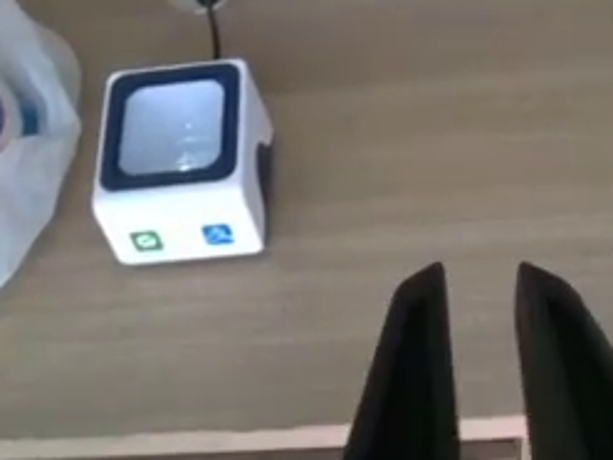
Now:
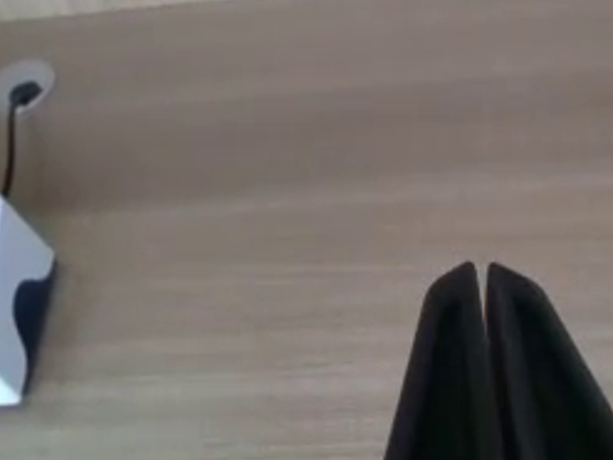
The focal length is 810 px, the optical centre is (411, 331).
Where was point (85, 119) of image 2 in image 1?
[273, 18]
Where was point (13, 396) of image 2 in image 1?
[258, 244]
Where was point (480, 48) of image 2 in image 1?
out of view
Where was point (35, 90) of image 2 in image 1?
out of view
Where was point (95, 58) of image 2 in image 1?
out of view
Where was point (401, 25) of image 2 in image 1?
out of view
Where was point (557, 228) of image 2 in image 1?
out of view
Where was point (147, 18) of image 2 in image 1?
out of view
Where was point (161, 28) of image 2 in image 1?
out of view
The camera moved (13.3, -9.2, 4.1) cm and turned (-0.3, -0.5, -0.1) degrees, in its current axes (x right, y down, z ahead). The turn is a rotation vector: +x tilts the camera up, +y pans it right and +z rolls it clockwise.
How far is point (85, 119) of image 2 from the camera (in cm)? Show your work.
Same point in image 1: (273, 18)
Lens distortion: small
Without the rotation = (273, 18) rotated by (0.3, 0.5, 0.1) degrees = (281, 13)
Disparity in x = 281 - 85 = 196 px
Pixels from centre = 281 - 411 = -130 px
Depth = (focal length * move right - pixels from centre * move ahead) / disparity = (810 * 13.3 - (-130) * 4.1) / 196 = (10773 - (-533)) / 196 = 11306 / 196 = 57.7 cm
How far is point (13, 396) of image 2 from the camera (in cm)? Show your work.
Same point in image 1: (258, 244)
Lens distortion: small
Without the rotation = (258, 244) rotated by (0.3, 0.5, 0.1) degrees = (265, 240)
Disparity in x = 265 - 13 = 252 px
Pixels from centre = 265 - 411 = -146 px
Depth = (focal length * move right - pixels from centre * move ahead) / disparity = (810 * 13.3 - (-146) * 4.1) / 252 = (10773 - (-598.6)) / 252 = 11371.6 / 252 = 45.1 cm
